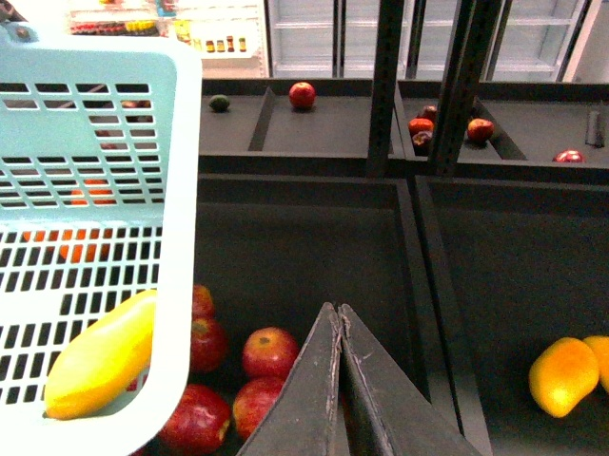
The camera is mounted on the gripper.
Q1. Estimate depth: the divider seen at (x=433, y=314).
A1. ~23 inches

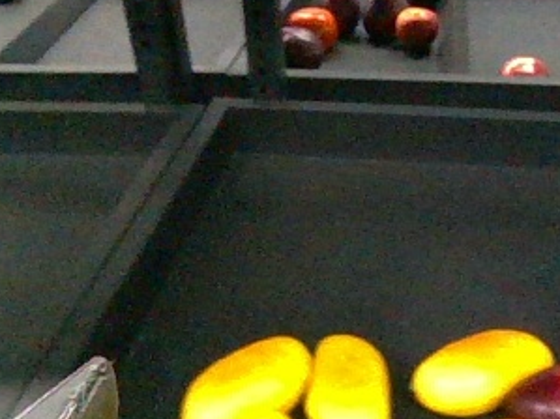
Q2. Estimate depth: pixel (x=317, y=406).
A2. ~23 inches

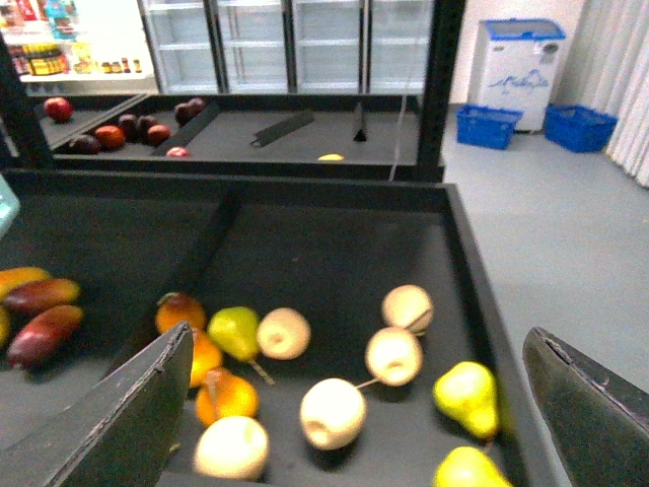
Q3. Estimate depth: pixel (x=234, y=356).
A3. ~24 inches

